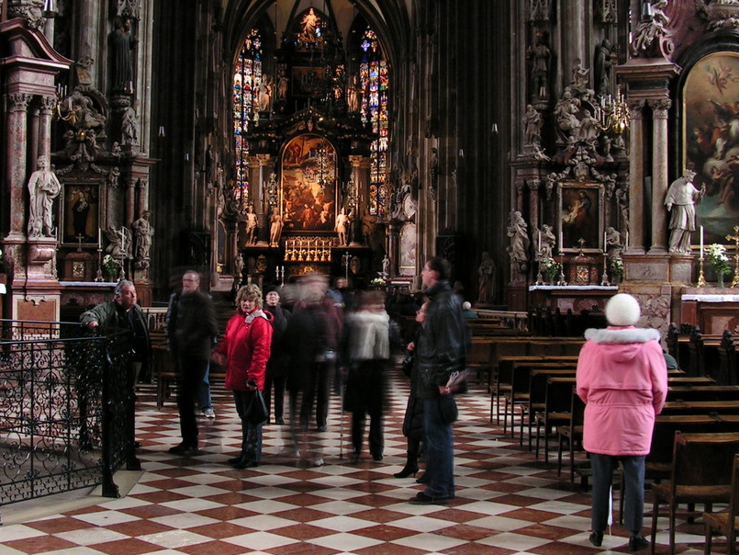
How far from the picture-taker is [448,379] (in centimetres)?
722

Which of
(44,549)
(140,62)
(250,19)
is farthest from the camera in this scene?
(250,19)

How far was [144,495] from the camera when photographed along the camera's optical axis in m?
7.45

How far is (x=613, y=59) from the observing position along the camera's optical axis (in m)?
25.7

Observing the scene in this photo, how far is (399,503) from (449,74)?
31103mm

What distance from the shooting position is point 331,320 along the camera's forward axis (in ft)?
29.4

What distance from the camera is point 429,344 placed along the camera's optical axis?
7336 mm

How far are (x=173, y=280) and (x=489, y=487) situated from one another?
13.4ft

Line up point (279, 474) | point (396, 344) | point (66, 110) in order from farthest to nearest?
point (66, 110) > point (396, 344) > point (279, 474)

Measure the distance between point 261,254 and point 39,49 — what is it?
149 ft

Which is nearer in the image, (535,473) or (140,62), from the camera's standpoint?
(535,473)

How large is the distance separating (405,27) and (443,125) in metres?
17.4

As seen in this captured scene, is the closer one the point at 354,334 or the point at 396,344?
the point at 354,334

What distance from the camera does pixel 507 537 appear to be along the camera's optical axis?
6299 millimetres

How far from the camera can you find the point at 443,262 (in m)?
7.52

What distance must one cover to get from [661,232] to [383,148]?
46.8 metres

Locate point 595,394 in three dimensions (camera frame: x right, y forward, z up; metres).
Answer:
(1.44, 6.00, -0.75)

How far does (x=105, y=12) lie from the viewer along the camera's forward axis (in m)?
23.6

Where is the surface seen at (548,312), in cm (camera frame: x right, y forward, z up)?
(361, 1904, -71)

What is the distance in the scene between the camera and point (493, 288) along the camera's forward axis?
95.7 ft

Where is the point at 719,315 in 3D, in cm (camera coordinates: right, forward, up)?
(574, 1541, -62)

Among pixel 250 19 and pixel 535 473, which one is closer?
pixel 535 473

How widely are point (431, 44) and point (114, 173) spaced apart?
22.1 meters
